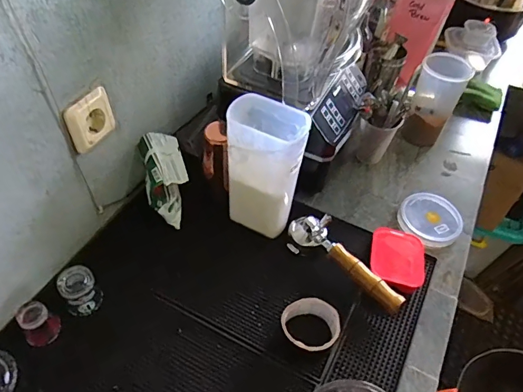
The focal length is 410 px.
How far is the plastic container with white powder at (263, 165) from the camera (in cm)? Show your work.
Edge pixels: (272, 99), (241, 225)
True span ≈ 21.8 cm
Apparent span = √((272 − 241)² + (225 − 99)²) = 130 px
Distance = focal length × true span ÷ apparent span = 410 × 21.8 ÷ 130 = 68.8 cm
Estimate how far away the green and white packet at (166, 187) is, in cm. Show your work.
Edge pixels: (158, 132), (176, 229)
True span ≈ 17.7 cm
Apparent span = √((176 − 158)² + (229 − 132)²) = 99 px
Distance = focal length × true span ÷ apparent span = 410 × 17.7 ÷ 99 = 73.3 cm
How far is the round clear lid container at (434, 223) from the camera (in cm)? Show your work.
Edge pixels: (403, 199), (458, 237)
True span ≈ 12.9 cm
Apparent span = √((458 − 403)² + (237 − 199)²) = 67 px
Distance = focal length × true span ÷ apparent span = 410 × 12.9 ÷ 67 = 78.9 cm
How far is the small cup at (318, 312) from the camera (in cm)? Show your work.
Edge pixels: (280, 324), (340, 324)
True span ≈ 9.1 cm
Apparent span = 340 − 280 = 60 px
Distance = focal length × true span ÷ apparent span = 410 × 9.1 ÷ 60 = 62.2 cm
